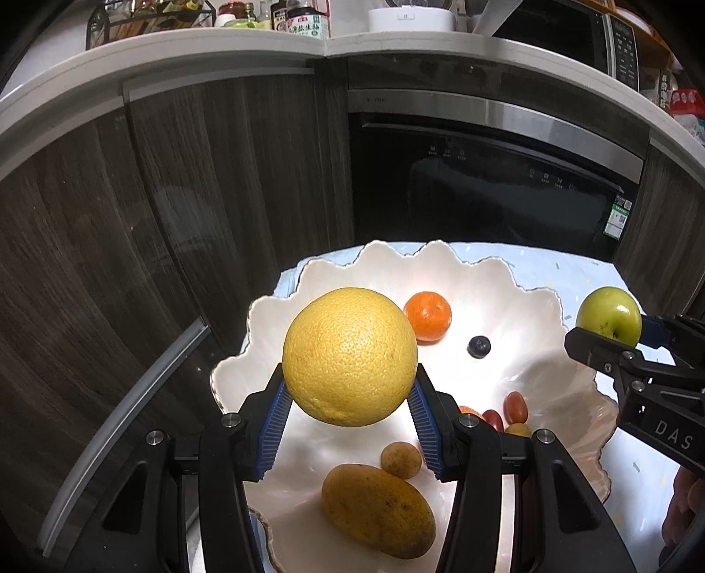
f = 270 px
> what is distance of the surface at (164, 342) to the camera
The surface at (164, 342) has a depth from the camera of 303 millimeters.
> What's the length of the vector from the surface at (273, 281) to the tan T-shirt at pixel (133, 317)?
The camera can't see the tan T-shirt from here.
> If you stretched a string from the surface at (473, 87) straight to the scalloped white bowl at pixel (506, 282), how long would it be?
From the surface at (473, 87) to the scalloped white bowl at pixel (506, 282) it is 350 millimeters.
